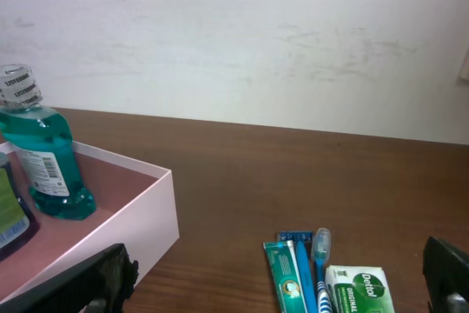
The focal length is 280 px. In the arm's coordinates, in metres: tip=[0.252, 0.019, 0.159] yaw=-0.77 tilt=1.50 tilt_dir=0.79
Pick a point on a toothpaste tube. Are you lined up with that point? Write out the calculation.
Toothpaste tube: pixel (280, 250)
Where the gripper would land if lowered straight down: below the picture
Gap right in the picture ≈ 0.027 m
Gap up in the picture ≈ 0.152 m
Picture right, in the arm's axes = (cos(yaw), sin(yaw)) = (cos(-0.77), sin(-0.77)) = (0.718, -0.696)
Picture up, in the arm's axes = (-sin(yaw), cos(yaw)) = (0.696, 0.718)
Move = gap right · picture right + gap up · picture up = 0.027 · (0.718, -0.696) + 0.152 · (0.696, 0.718) = (0.125, 0.090) m
New position = tip + move = (0.252, 0.019) + (0.125, 0.090) = (0.377, 0.109) m
Length of the move = √(0.125² + 0.090²) = 0.154 m
Lined up (within 0.02 m)? 0.154 ≥ 0.02, so no
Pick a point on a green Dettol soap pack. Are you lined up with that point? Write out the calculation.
Green Dettol soap pack: pixel (357, 283)
Where the gripper would land if lowered straight down: below the picture
Gap right in the picture ≈ 0.093 m
Gap up in the picture ≈ 0.100 m
Picture right, in the arm's axes = (cos(yaw), sin(yaw)) = (cos(-0.77), sin(-0.77)) = (0.718, -0.696)
Picture up, in the arm's axes = (-sin(yaw), cos(yaw)) = (0.696, 0.718)
Move = gap right · picture right + gap up · picture up = 0.093 · (0.718, -0.696) + 0.100 · (0.696, 0.718) = (0.136, 0.007) m
New position = tip + move = (0.252, 0.019) + (0.136, 0.007) = (0.388, 0.026) m
Length of the move = √(0.136² + 0.007²) = 0.136 m
Lined up (within 0.02 m)? 0.136 ≥ 0.02, so no
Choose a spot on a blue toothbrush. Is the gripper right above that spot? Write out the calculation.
Blue toothbrush: pixel (322, 239)
Where the gripper would land if lowered straight down: below the picture
Gap right in the picture ≈ 0.072 m
Gap up in the picture ≈ 0.159 m
Picture right, in the arm's axes = (cos(yaw), sin(yaw)) = (cos(-0.77), sin(-0.77)) = (0.718, -0.696)
Picture up, in the arm's axes = (-sin(yaw), cos(yaw)) = (0.696, 0.718)
Move = gap right · picture right + gap up · picture up = 0.072 · (0.718, -0.696) + 0.159 · (0.696, 0.718) = (0.162, 0.064) m
New position = tip + move = (0.252, 0.019) + (0.162, 0.064) = (0.414, 0.083) m
Length of the move = √(0.162² + 0.064²) = 0.174 m
Lined up (within 0.02 m)? 0.174 ≥ 0.02, so no
